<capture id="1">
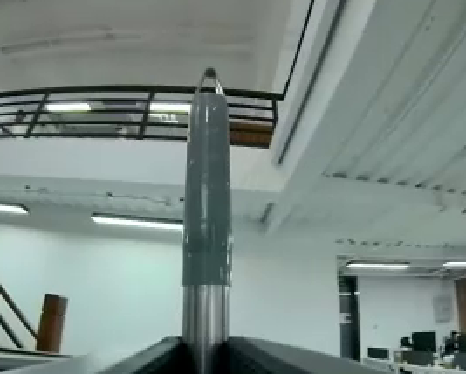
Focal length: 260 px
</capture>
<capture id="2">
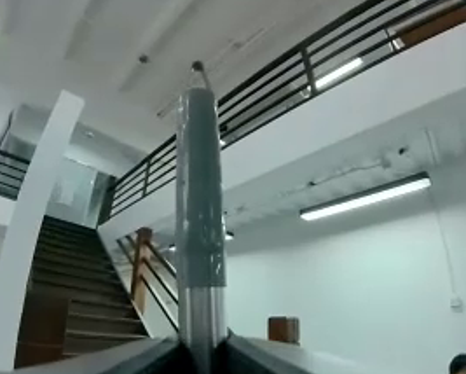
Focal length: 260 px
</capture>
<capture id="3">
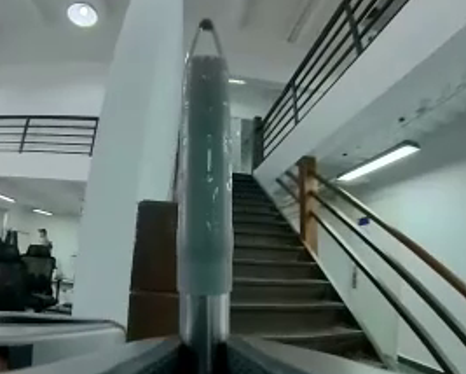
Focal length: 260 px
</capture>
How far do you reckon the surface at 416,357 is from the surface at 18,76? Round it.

8.7 m

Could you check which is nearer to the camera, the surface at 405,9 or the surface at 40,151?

the surface at 405,9

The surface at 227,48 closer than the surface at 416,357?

no

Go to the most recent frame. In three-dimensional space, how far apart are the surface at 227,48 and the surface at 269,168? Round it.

3.3 m

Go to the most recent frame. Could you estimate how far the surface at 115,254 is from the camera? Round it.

0.4 m

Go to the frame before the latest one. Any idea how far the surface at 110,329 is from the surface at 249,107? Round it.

2.7 m

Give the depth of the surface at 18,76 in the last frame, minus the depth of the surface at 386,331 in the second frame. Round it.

2.6 m

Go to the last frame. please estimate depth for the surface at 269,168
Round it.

4.3 m

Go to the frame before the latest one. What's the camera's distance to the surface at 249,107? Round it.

2.9 m

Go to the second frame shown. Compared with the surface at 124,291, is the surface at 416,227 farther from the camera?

no

